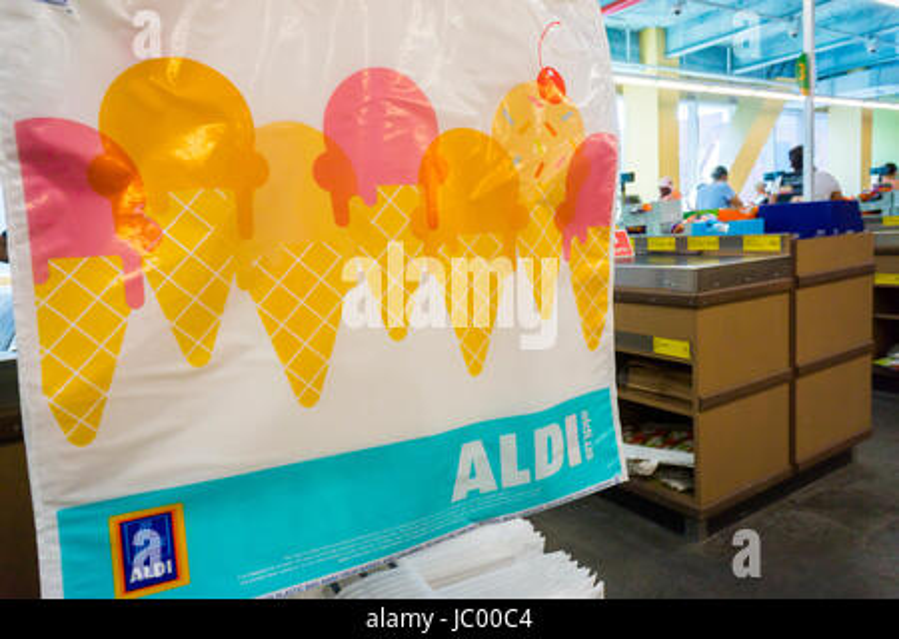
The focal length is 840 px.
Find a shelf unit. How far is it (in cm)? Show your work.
Position in the image: (760, 362)
Edge pixels: (636, 492), (874, 242)
Apparent size = √((874 − 636)² + (492 − 242)²) = 345 px
Physical size ≈ 120.0 cm
Depth = focal length × physical size / apparent size = 840 × 120.0 / 345 = 292.2 cm
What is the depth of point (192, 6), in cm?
103.8
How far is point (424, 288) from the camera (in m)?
1.246
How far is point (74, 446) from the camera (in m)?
1.006
